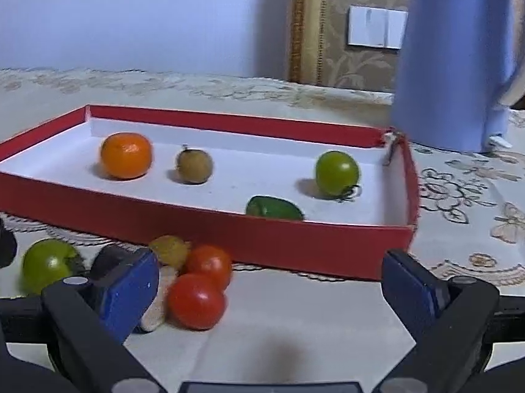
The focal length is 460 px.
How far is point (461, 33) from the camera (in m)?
0.45
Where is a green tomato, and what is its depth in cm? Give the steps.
Location: (338, 173)
Opposite edges: (337, 151), (337, 198)
Apparent size = 198 − 151 = 47 px
Actual size ≈ 3.5 cm
Distance from the camera = focal length × actual size / apparent size = 460 × 3.5 / 47 = 34.3 cm
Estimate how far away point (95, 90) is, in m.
0.66
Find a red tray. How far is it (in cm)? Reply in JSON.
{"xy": [39, 157], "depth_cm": 37.7}
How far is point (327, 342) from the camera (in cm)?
19.8
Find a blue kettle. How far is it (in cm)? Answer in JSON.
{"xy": [460, 80], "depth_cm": 46.0}
